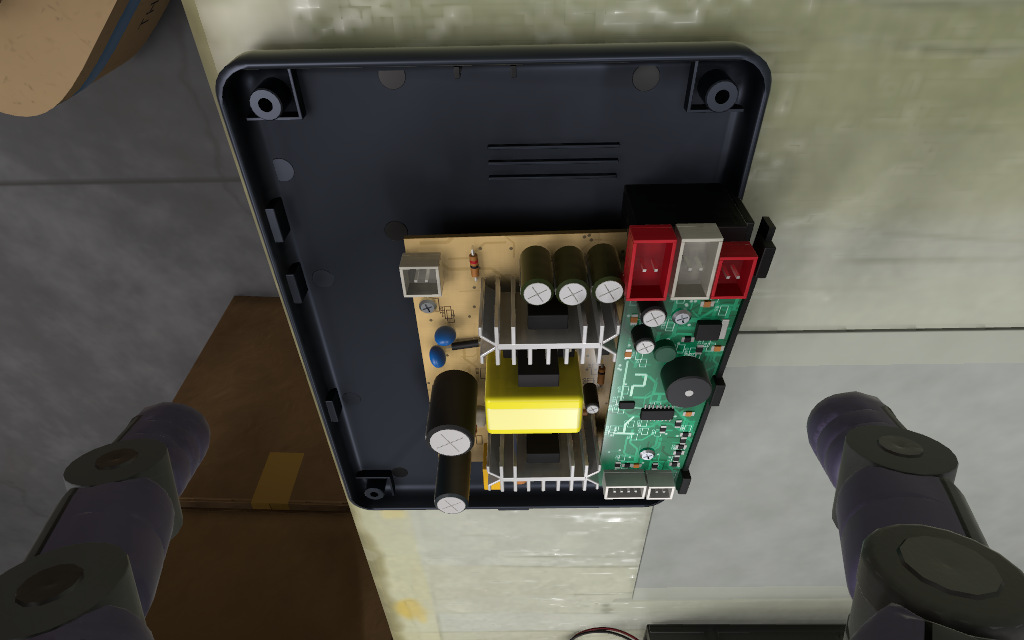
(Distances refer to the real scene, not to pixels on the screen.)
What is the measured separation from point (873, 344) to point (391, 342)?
0.153 m

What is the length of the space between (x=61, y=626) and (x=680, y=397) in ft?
0.436

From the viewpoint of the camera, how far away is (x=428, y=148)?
14.6cm

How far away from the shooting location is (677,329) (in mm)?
155

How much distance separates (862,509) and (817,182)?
94mm

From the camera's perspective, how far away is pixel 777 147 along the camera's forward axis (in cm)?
15.1

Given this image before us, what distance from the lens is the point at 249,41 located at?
0.442ft

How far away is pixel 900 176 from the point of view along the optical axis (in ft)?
0.511

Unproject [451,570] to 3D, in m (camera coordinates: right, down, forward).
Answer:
(-0.029, 0.119, 0.285)

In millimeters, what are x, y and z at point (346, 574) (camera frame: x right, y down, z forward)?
(-202, 311, 733)

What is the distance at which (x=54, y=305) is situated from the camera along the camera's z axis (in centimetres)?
113.5

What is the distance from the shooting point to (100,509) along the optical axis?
94mm

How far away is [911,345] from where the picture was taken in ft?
0.628

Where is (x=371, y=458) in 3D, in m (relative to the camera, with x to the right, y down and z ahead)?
(-0.052, 0.051, 0.223)

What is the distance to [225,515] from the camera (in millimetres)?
785

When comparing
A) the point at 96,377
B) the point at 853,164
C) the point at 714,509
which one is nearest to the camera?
the point at 853,164

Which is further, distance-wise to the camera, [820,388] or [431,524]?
[431,524]

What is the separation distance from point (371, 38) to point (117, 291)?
1205 millimetres

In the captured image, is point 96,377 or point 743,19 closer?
point 743,19

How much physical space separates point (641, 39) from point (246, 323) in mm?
1052

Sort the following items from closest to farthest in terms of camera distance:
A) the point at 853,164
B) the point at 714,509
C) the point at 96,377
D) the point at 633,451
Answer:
the point at 853,164 → the point at 633,451 → the point at 714,509 → the point at 96,377

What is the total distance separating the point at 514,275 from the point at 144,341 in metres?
1.269

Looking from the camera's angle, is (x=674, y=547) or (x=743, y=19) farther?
(x=674, y=547)
